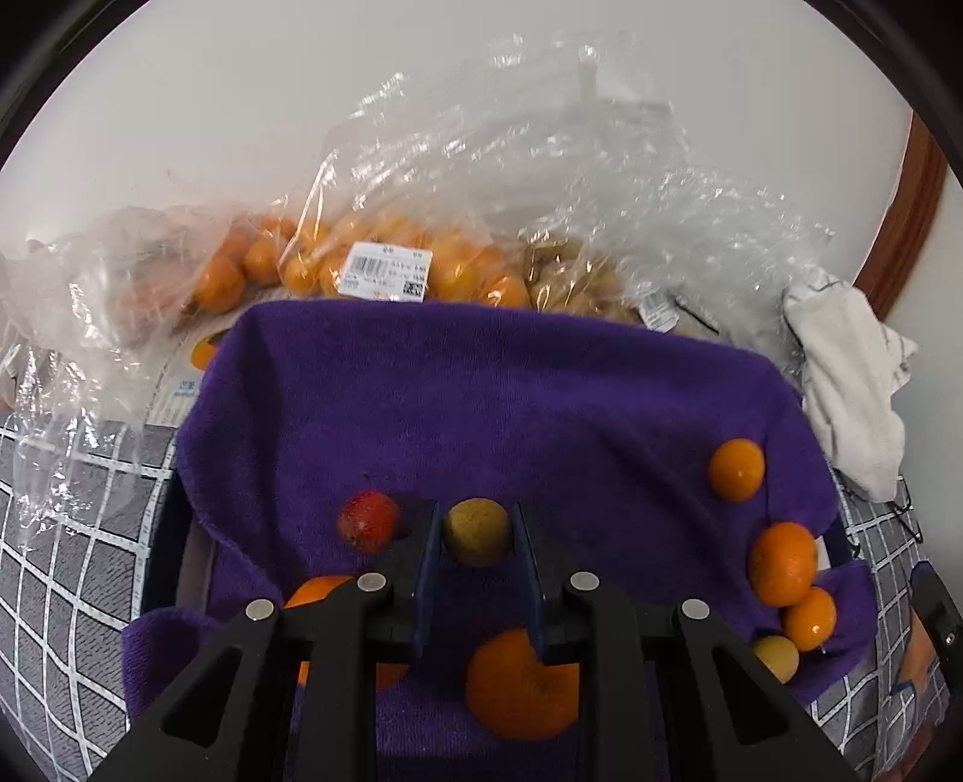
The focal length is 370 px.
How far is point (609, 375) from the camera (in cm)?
19.0
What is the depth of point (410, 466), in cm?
15.3
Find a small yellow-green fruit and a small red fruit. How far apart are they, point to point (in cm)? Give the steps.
Small yellow-green fruit: at (477, 531), depth ≈ 10.6 cm
Small red fruit: at (369, 521), depth ≈ 11.9 cm
Offset across the image ≈ 3.7 cm
Depth offset = 11.9 - 10.6 = 1.3 cm
Distance = √(offset across the image² + depth offset²) = √(3.7² + 1.3²) = 3.9 cm
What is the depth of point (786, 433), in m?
0.17
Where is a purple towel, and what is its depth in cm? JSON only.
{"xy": [482, 397], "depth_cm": 18.0}
